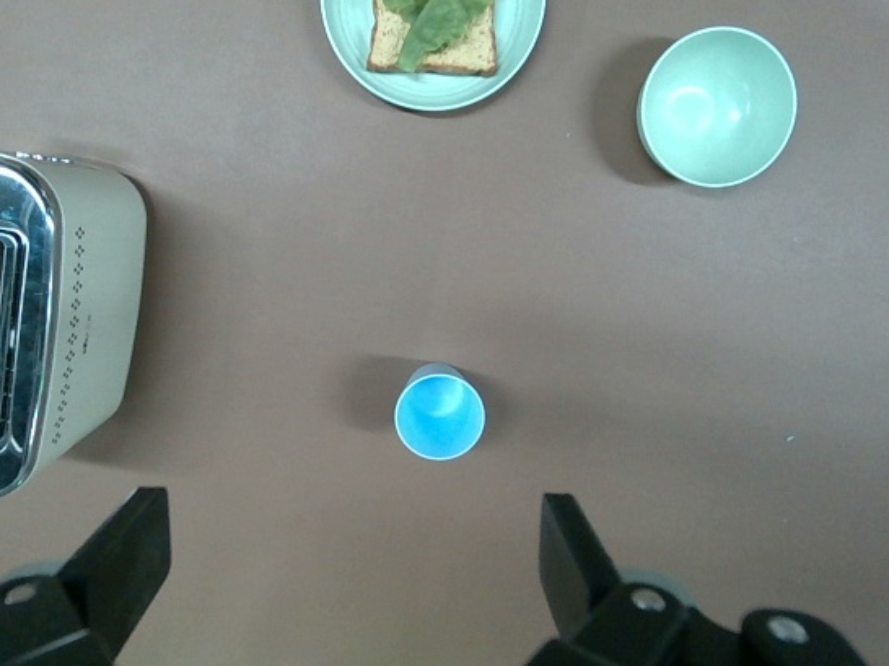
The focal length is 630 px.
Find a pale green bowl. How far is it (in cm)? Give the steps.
Position in the image: (718, 95)
Endpoints: (655, 64), (782, 149)
Apparent size = √((782 − 655)² + (149 − 64)²) = 153 px
Physical size ≈ 13.5 cm
Distance from the camera = focal length × physical size / apparent size = 630 × 13.5 / 153 = 55.6 cm
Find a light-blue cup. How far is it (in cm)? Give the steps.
Position in the image: (440, 412)
Endpoints: (407, 446), (469, 384)
Apparent size = √((469 − 407)² + (446 − 384)²) = 88 px
Physical size ≈ 8.4 cm
Distance from the camera = focal length × physical size / apparent size = 630 × 8.4 / 88 = 60.1 cm
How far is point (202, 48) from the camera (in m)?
0.580
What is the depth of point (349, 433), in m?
0.631
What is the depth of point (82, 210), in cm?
46.4
